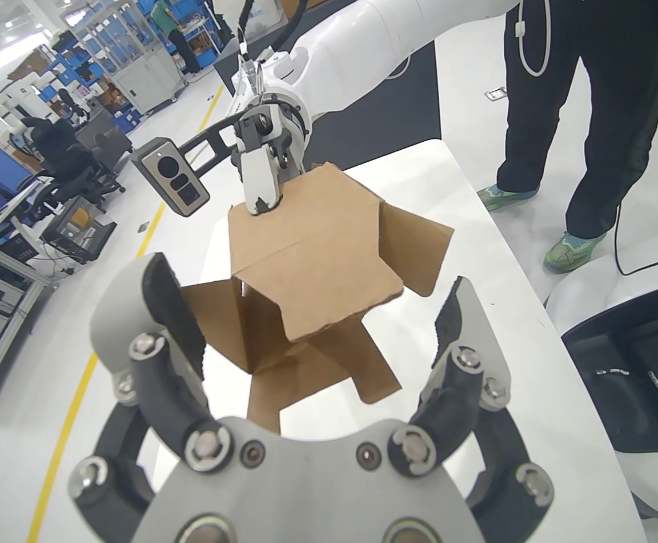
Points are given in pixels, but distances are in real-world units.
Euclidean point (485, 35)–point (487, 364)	3.051 m
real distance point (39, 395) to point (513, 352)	2.605 m
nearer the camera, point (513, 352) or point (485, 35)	point (513, 352)
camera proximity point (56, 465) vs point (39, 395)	point (56, 465)
